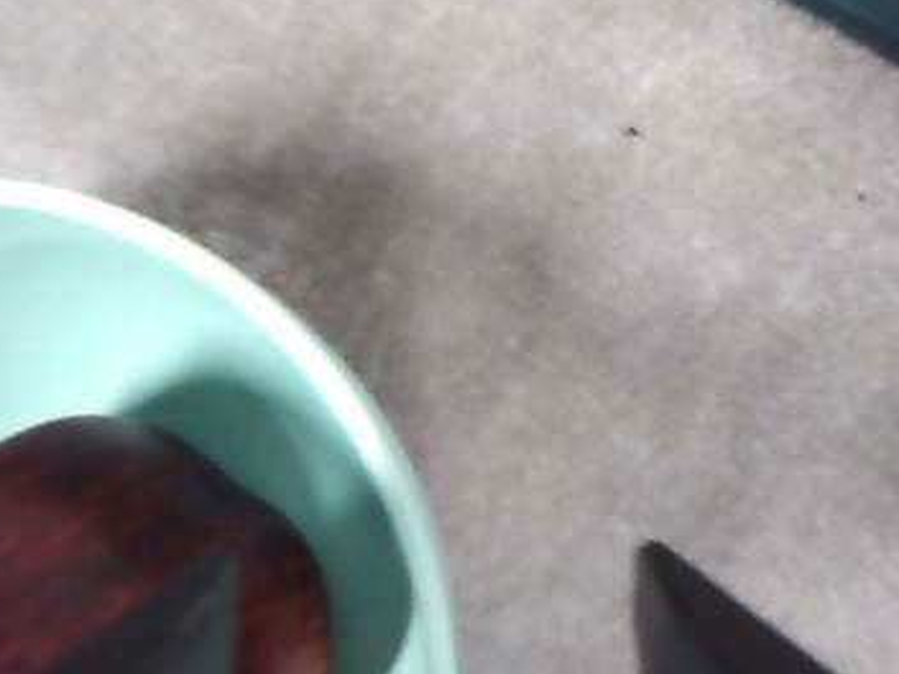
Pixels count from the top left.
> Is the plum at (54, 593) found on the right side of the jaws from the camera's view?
no
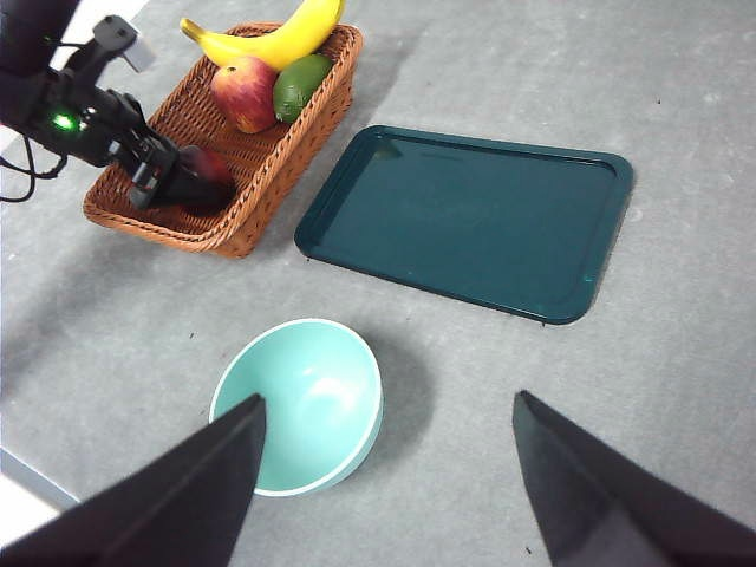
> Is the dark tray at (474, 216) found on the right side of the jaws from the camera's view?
yes
